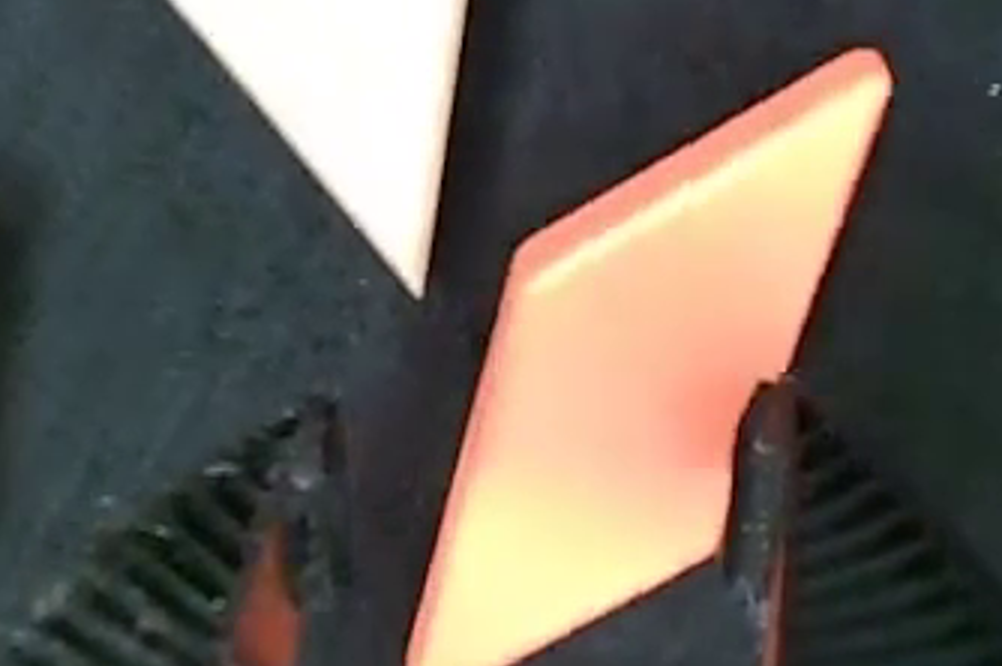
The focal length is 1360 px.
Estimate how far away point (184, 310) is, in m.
0.13
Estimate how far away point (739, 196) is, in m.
0.12
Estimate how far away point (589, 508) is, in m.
0.13
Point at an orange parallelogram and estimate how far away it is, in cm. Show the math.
Location: (661, 298)
Opposite edges: (495, 326), (737, 416)
Span in pixels = √((737 − 495)² + (416 − 326)²) = 258 px
Actual span ≈ 2.4 cm
Depth = focal length × actual span ÷ span in pixels = 1360 × 2.4 ÷ 258 = 12.7 cm
